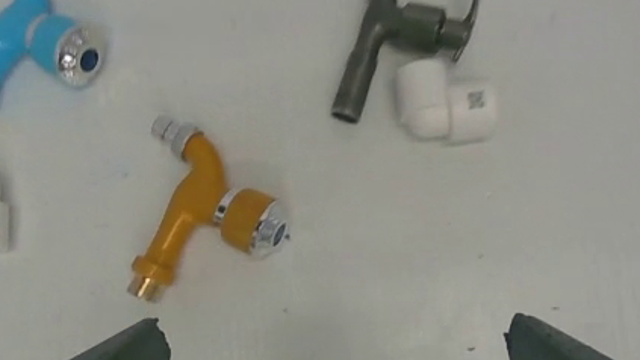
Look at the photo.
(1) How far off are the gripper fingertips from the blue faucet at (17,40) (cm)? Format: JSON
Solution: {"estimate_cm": 33.9}
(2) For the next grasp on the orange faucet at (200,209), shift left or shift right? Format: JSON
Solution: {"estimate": "left"}
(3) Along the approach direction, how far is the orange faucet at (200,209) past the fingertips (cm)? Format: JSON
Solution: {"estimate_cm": 16.9}
